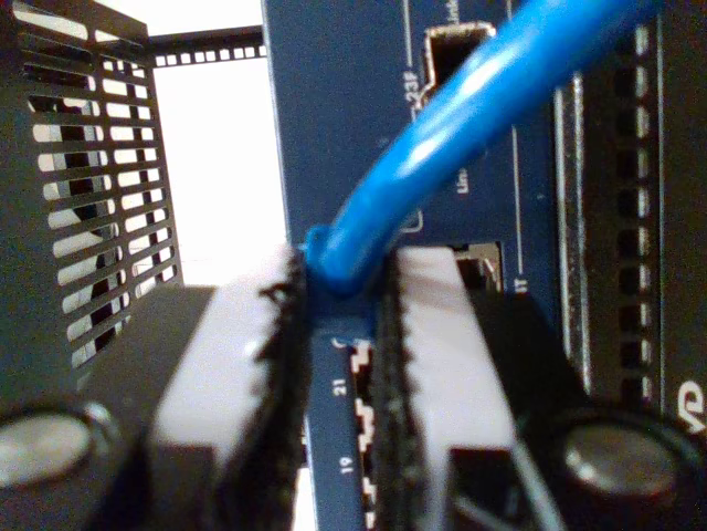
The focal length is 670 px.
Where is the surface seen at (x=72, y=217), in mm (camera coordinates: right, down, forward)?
(-149, -24, 349)

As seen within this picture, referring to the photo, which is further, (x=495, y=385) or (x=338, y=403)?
(x=338, y=403)

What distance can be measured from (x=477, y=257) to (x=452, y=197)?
0.01m

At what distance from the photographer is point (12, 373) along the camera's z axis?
29.1 cm

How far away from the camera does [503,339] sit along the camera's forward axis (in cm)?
7.8

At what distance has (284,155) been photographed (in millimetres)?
107

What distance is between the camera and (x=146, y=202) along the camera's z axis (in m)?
0.46

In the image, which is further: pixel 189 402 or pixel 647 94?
pixel 647 94

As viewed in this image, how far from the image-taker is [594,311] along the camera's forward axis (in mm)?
100

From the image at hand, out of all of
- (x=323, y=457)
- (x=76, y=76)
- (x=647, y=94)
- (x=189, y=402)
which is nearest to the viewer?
(x=189, y=402)

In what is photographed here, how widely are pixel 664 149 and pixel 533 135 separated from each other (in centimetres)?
1.9

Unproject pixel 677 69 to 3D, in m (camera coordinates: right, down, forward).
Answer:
(0.043, -0.026, 0.092)

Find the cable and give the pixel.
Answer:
[441,143]

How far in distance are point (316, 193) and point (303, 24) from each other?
25 millimetres

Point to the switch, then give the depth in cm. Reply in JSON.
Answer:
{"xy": [354, 112], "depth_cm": 10.5}

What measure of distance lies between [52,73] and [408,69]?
309mm

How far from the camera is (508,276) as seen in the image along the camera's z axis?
0.359 feet

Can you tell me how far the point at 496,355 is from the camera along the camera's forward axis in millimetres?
75

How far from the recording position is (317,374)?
114 mm
